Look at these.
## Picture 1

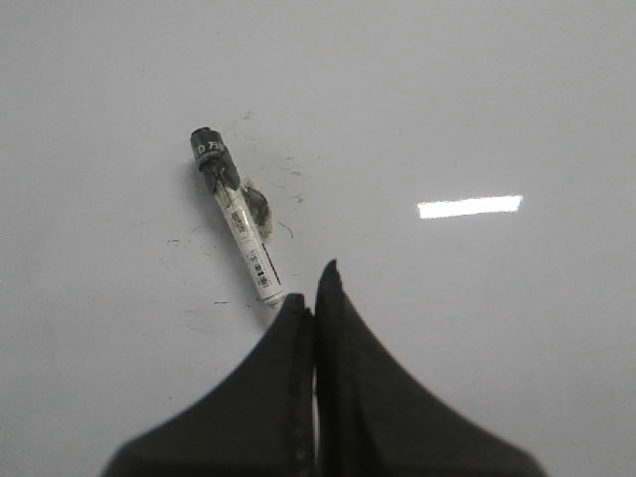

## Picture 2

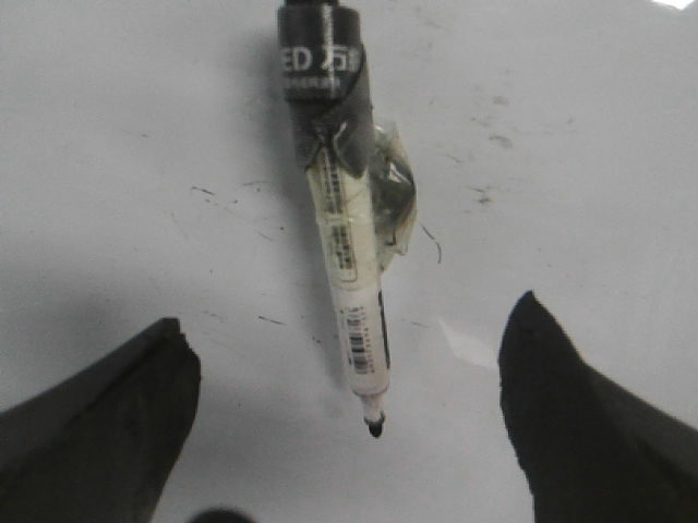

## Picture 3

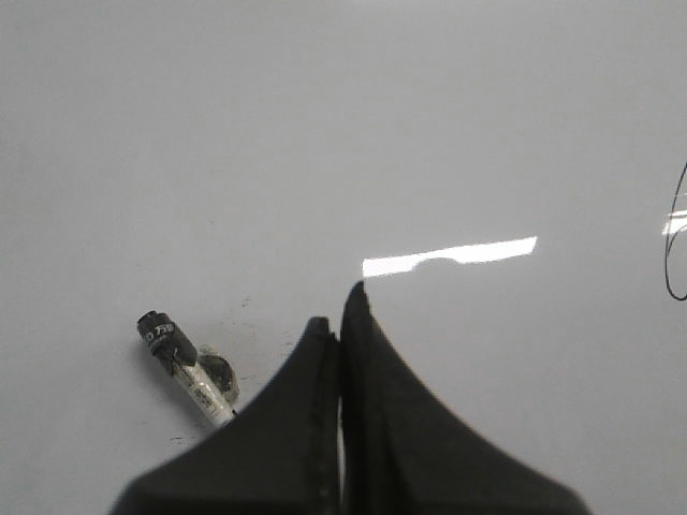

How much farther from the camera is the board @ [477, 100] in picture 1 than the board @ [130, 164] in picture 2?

16 cm

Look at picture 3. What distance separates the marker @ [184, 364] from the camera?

32 cm

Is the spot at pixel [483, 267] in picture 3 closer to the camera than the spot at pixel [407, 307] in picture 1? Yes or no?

no

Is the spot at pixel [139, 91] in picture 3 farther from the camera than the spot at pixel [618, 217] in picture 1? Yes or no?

yes

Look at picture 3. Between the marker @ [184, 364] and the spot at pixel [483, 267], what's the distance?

21 cm

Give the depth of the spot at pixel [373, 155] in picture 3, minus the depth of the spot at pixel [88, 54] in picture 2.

22 cm

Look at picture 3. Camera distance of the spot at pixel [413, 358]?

36 cm

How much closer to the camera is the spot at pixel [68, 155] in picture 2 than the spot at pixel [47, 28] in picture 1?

17 cm

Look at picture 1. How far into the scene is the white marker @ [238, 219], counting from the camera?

30 cm

